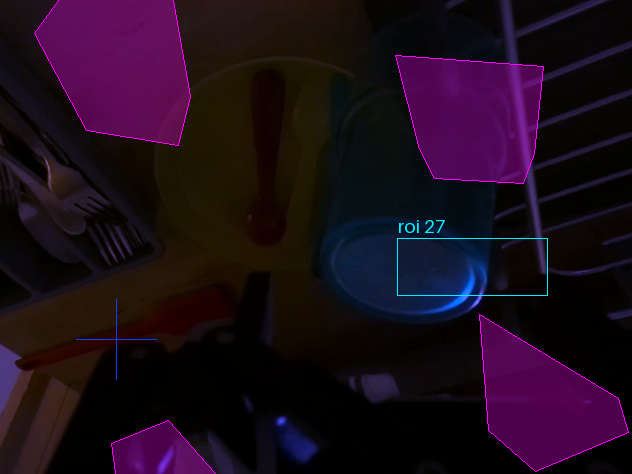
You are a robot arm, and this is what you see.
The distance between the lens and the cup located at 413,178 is 17.0 centimeters.
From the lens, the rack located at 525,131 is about 21.0 centimeters away.
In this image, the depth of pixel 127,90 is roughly 31.6 centimeters.
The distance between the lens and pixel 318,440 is 8.1 centimeters.
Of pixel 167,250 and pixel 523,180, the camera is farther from pixel 167,250.
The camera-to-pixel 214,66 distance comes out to 30.6 centimeters.
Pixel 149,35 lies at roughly 29.3 centimeters from the camera.
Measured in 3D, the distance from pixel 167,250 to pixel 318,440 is 36.0 centimeters.
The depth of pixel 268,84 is 31.0 centimeters.
